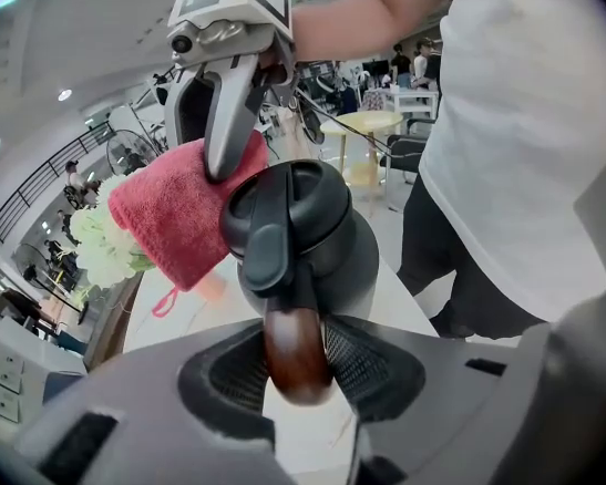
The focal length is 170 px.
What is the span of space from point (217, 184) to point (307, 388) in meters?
0.15

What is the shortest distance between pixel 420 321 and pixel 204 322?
0.39 meters

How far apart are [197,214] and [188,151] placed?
0.154 feet

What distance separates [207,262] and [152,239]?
0.05m

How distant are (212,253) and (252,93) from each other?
128 mm

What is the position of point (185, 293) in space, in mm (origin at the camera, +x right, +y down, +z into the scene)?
(-292, 132, 357)

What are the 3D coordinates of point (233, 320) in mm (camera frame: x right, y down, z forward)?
(-130, 148, 285)

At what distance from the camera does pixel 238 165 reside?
13.6 centimetres

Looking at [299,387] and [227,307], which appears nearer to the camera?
[299,387]

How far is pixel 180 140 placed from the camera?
0.365 feet

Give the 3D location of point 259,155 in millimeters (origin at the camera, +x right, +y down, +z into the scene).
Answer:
(-43, -88, 153)

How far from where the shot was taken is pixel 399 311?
22.4 cm

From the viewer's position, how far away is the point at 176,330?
29.3 cm

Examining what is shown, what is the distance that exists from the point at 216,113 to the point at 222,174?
4.7cm

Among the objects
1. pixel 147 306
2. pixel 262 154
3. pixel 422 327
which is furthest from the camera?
pixel 147 306

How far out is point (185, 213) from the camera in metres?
0.10

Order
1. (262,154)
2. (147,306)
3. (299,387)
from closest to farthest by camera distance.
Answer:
(299,387) → (262,154) → (147,306)

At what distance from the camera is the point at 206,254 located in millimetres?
121

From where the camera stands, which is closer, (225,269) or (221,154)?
(221,154)

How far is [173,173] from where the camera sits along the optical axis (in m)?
0.08

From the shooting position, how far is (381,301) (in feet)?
0.79

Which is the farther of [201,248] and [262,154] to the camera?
[262,154]

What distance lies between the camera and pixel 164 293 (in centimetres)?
37.5
